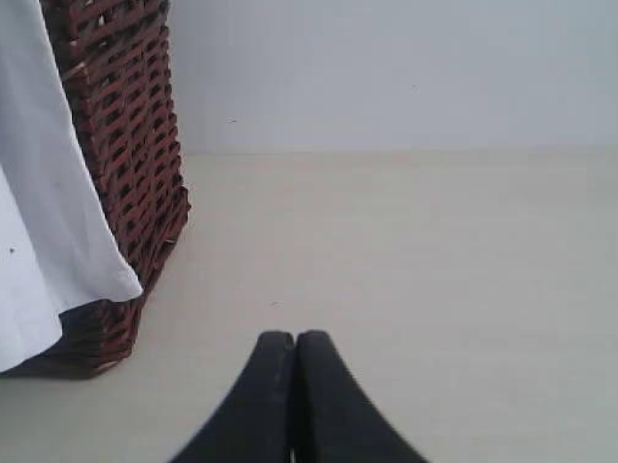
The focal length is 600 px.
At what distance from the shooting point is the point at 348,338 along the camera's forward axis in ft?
1.371

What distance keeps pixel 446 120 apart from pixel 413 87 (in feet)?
0.177

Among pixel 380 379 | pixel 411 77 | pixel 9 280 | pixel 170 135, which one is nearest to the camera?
pixel 9 280

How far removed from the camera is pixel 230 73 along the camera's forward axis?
0.642m

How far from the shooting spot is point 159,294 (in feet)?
1.528

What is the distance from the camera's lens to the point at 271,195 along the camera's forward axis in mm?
608

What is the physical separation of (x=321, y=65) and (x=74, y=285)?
0.382 m

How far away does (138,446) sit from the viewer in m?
0.340

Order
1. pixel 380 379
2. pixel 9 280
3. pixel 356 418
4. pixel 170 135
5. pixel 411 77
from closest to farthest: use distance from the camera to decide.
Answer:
pixel 356 418 < pixel 9 280 < pixel 380 379 < pixel 170 135 < pixel 411 77

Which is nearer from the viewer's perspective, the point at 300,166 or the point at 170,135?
the point at 170,135

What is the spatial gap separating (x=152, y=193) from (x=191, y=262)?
71 millimetres

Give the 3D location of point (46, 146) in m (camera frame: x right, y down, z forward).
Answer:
(-0.131, -0.042, 0.296)

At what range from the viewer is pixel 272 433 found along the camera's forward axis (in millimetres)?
81

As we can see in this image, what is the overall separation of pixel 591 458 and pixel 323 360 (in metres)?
0.287

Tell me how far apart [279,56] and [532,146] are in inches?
11.69

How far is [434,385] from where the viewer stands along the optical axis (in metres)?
0.378

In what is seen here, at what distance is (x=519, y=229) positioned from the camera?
53.7 cm

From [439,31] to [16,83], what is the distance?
449 mm

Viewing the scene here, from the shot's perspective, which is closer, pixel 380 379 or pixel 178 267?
pixel 380 379

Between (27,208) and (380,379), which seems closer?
(27,208)

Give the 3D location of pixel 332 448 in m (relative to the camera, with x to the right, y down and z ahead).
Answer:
(0.003, 0.027, 0.077)

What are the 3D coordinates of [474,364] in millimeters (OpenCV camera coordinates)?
(106, 85, 393)

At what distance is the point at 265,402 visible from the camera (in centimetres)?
8.9
